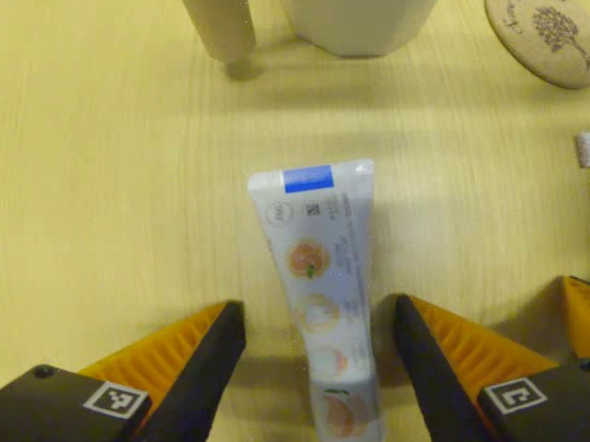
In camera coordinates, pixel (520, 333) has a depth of 14.5 centimetres.
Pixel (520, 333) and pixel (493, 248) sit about 5.8 centimetres from each other.
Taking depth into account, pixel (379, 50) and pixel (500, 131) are 7.7 centimetres apart.
